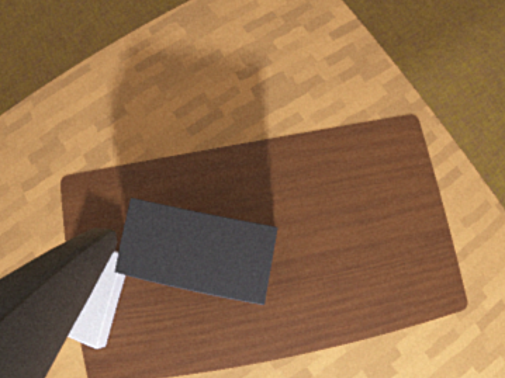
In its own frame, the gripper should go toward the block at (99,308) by 22.1 cm left and 22.3 cm down.
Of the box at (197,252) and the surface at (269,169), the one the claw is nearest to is the box at (197,252).
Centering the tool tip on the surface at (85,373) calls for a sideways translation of 25.0 cm left.
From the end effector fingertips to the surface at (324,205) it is 39.0 cm.
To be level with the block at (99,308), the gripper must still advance 24.3 cm.
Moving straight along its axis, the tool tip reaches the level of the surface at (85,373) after 22.0 cm.
